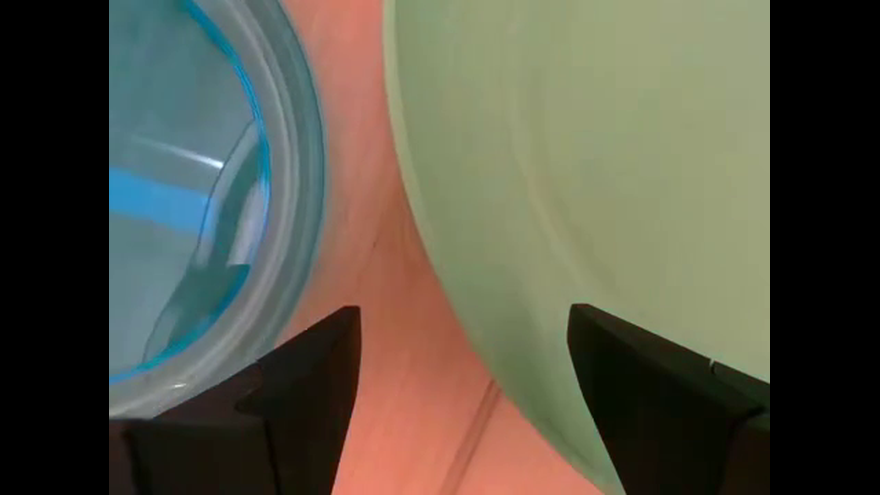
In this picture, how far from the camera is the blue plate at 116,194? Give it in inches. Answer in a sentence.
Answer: The blue plate at 116,194 sits about 4.8 inches away.
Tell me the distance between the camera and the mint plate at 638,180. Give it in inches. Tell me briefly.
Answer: Maybe 5.4 inches.
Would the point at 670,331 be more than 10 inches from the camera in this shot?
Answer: No.
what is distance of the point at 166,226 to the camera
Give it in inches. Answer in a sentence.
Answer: I'd estimate 4.8 inches.
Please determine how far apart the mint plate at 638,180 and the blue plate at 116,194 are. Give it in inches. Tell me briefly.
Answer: About 6.0 inches.
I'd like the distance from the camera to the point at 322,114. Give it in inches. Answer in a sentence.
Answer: The point at 322,114 sits about 5.0 inches away.
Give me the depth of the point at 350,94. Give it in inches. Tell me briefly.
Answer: Maybe 5.0 inches.
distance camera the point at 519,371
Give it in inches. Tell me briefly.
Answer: 4.7 inches, roughly.
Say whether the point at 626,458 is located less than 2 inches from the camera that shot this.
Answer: No.
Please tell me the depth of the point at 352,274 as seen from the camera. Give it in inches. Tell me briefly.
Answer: Roughly 5.1 inches from the viewpoint.
